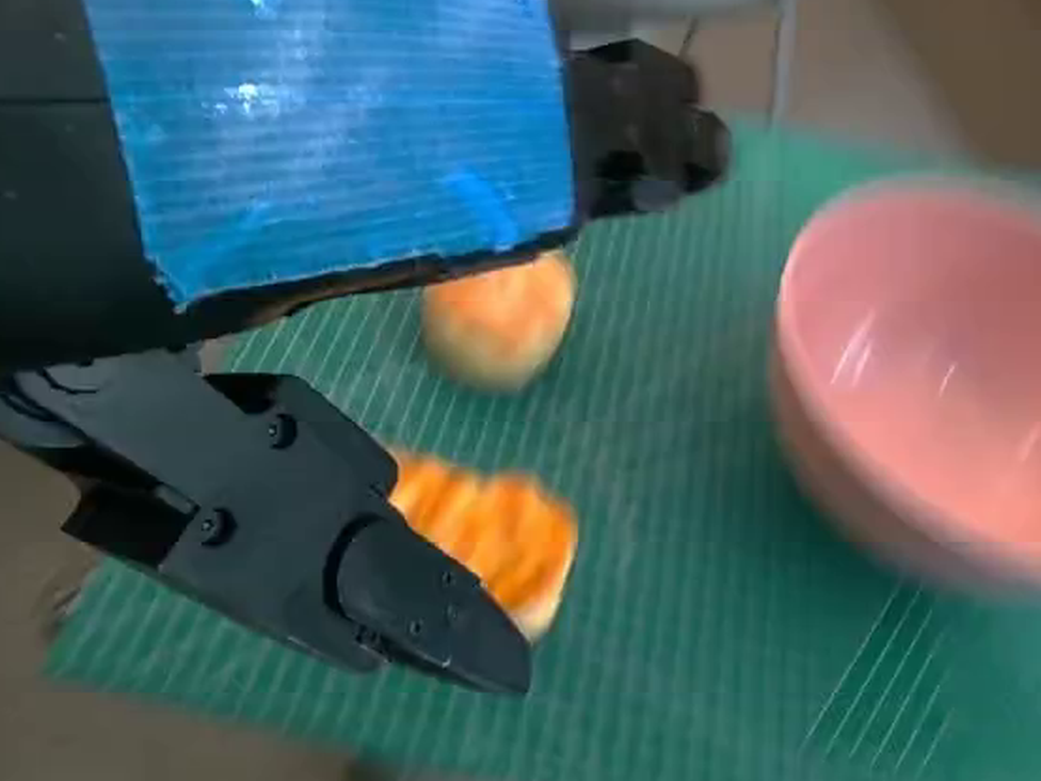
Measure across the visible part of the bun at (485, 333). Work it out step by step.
Actual span ~ 7.3 cm
Edges: (427, 350), (571, 309)
Span in pixels = sqrt((571 - 427)**2 + (350 - 309)**2) = 150 px
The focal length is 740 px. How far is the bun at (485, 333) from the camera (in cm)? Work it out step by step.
Distance = focal length * actual span / span in pixels = 740 * 7.3 / 150 = 36.0 cm
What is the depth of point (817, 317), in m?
0.35
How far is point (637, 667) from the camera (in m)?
0.30
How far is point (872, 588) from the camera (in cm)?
33.0
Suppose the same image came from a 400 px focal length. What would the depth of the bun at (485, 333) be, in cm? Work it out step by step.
Distance = focal length * actual span / span in pixels = 400 * 7.3 / 150 = 19.5 cm
